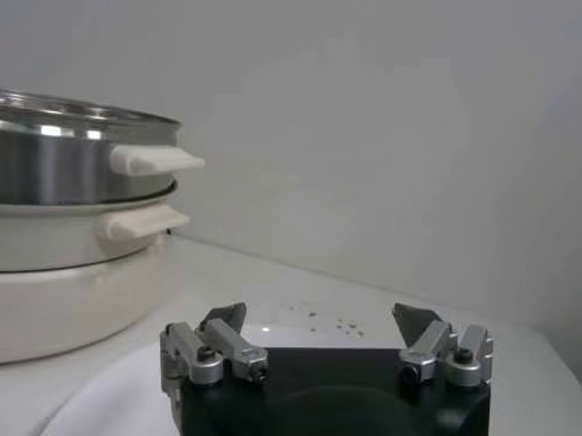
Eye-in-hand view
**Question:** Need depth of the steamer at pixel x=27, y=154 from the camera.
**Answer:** 29.7 cm

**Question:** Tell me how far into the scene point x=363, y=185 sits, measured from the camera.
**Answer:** 63.3 cm

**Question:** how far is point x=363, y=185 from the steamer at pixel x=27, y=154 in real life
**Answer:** 46.2 cm

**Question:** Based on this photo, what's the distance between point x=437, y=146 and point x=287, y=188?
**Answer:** 25.3 cm

